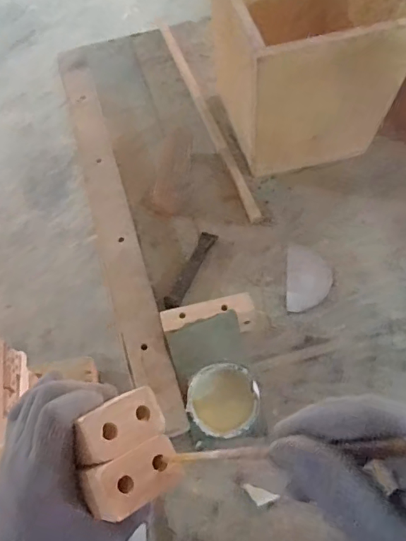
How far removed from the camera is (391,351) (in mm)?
644

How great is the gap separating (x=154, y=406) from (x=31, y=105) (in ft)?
7.514

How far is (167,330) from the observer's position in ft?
2.014

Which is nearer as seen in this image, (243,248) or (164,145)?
(243,248)

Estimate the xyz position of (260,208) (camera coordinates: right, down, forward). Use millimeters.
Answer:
(89, -96, 772)

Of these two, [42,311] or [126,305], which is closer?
[126,305]

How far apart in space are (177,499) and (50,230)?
137.8 centimetres

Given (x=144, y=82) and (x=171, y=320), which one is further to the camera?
(x=144, y=82)

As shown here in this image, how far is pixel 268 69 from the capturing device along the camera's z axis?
0.632 metres

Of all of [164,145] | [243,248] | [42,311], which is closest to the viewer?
[243,248]

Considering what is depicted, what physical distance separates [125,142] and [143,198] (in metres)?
0.139

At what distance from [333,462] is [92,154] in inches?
28.13

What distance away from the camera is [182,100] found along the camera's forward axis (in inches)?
35.85

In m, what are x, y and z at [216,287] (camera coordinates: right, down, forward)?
(0.018, 0.025, 0.695)

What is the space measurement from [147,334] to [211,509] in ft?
0.730

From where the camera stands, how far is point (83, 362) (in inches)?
52.19

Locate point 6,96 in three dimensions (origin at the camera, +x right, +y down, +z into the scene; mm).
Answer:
(-933, -821, 2280)

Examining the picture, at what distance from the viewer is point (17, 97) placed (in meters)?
2.278

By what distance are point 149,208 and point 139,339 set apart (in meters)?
0.239

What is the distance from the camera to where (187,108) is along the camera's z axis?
0.896 m

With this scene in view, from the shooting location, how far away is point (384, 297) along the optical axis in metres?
0.685

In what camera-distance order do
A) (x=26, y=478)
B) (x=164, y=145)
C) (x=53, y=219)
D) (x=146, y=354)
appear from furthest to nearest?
(x=53, y=219) → (x=164, y=145) → (x=146, y=354) → (x=26, y=478)

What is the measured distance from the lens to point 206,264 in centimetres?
71.3
